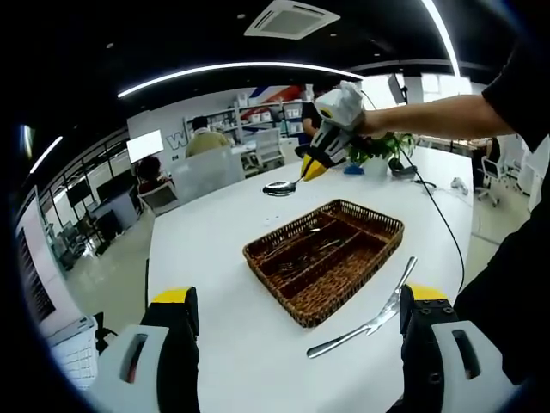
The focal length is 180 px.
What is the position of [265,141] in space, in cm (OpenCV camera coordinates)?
(-43.3, -112.8, 274.9)

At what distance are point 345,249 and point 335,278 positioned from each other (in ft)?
0.24

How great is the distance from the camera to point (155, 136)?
207.4 centimetres

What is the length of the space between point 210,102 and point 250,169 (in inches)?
124.66

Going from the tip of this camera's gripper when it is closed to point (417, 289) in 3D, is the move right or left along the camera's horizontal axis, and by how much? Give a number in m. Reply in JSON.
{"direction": "right", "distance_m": 0.081}

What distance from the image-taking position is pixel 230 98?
4463 millimetres

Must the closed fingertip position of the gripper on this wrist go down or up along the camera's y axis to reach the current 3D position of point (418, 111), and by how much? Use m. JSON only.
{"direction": "up", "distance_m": 0.238}

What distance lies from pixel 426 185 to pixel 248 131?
5285 millimetres

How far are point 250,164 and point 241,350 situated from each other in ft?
10.15

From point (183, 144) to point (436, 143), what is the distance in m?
6.06

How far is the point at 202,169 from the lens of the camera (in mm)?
1037

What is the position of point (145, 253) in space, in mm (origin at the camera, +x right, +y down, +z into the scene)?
(-2156, 606, 1959)

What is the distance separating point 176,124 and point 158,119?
626 millimetres

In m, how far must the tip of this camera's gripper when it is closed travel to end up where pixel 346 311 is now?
0.24

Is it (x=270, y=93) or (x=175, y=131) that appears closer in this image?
(x=175, y=131)

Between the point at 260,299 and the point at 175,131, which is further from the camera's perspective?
the point at 175,131

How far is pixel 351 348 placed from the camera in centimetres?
22.4

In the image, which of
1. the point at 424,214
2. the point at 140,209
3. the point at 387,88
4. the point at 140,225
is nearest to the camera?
the point at 424,214

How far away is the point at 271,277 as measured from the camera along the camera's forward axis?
0.40 meters

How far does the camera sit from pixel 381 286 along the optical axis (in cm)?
32.0

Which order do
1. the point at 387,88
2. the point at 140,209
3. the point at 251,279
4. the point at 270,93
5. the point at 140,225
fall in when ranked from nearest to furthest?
1. the point at 251,279
2. the point at 140,225
3. the point at 140,209
4. the point at 387,88
5. the point at 270,93

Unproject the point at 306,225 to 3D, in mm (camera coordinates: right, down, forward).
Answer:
(40, 41, 534)

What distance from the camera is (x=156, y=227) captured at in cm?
74.4

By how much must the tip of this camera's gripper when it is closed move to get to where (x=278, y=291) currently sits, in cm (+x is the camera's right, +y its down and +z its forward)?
(-2.4, 9.2, 18.1)

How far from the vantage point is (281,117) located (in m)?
3.73

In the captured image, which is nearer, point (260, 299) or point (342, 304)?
point (342, 304)

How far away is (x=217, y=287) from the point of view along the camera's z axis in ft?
1.26
